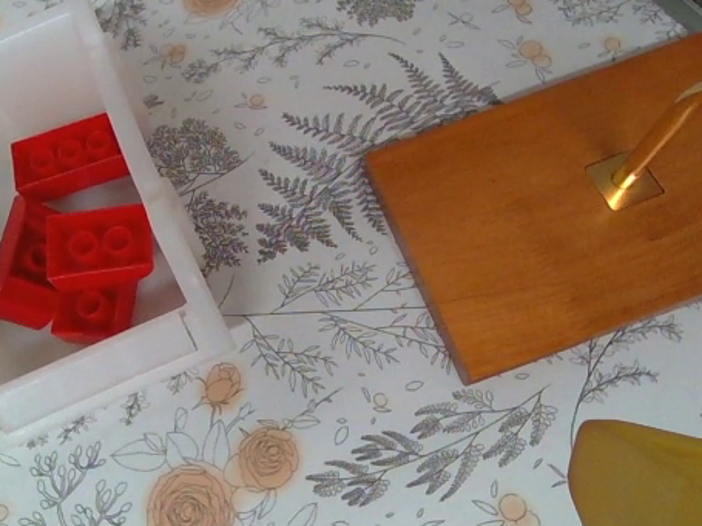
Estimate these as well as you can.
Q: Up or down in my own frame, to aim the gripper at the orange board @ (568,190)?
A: Down
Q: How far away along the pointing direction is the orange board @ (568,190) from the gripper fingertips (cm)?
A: 19.1 centimeters
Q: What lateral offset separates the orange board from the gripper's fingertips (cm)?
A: Right 14.2 centimeters
